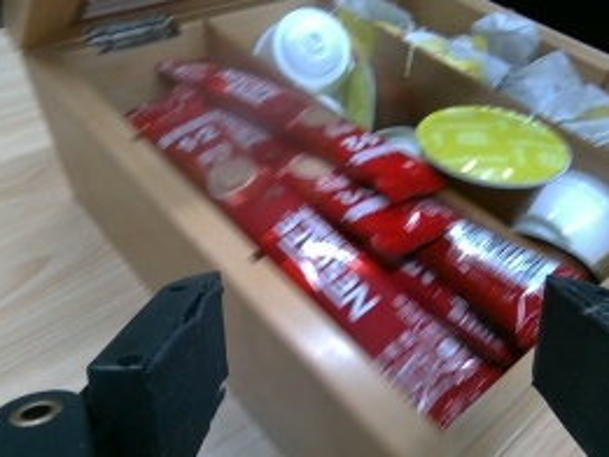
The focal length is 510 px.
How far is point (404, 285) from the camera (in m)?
0.16
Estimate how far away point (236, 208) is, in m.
0.15
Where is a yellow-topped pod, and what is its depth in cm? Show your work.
Pixel: (493, 145)
Opposite edges: (421, 149), (570, 149)
Span in pixels = 570 - 421 = 149 px
Actual span: about 5.3 cm
Distance = focal length * actual span / span in pixels = 510 * 5.3 / 149 = 18.1 cm
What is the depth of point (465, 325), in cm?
15.0
